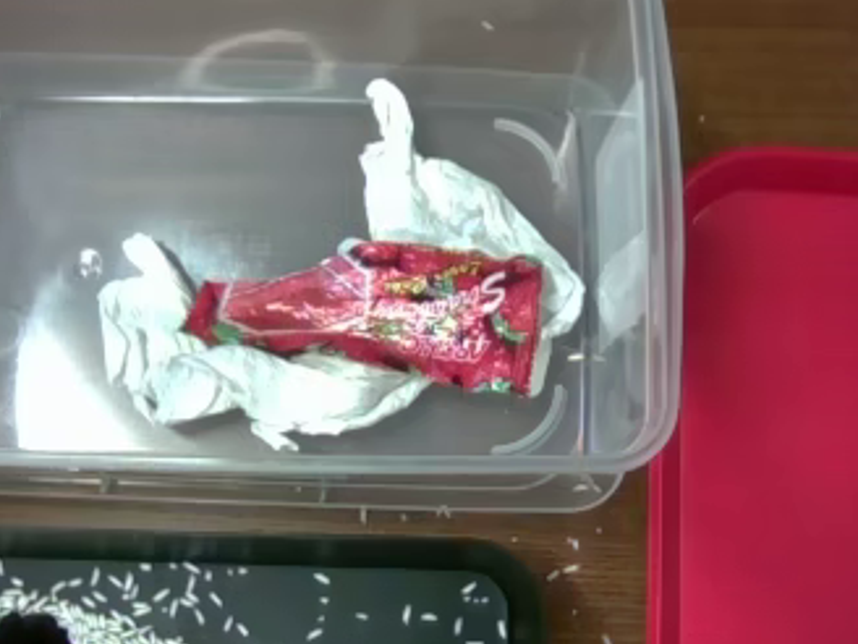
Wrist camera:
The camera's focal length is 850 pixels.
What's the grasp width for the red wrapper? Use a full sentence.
For the red wrapper, the width is 1.8 in.

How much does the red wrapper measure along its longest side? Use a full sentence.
The estimated length of the red wrapper is 5.4 in.

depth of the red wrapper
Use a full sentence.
Measured from the camera, the red wrapper is 12.6 in away.

